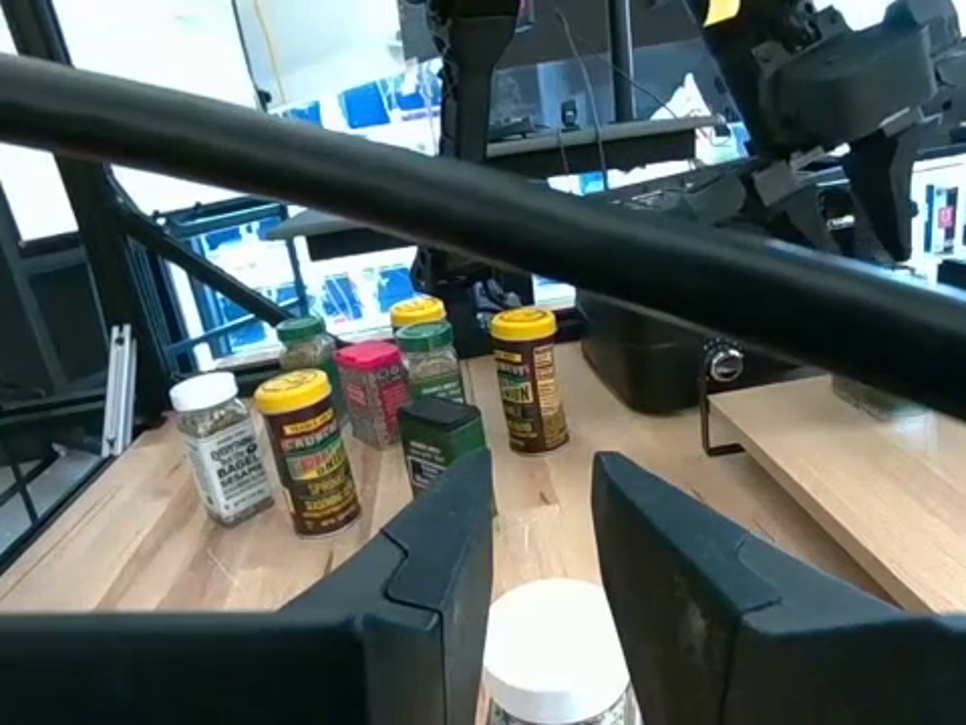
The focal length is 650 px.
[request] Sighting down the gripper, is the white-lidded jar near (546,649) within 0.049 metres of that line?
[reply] no
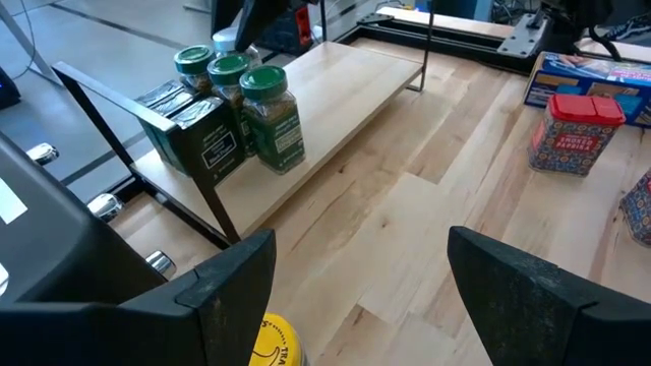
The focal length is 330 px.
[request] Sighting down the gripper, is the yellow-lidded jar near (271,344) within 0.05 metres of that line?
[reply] no
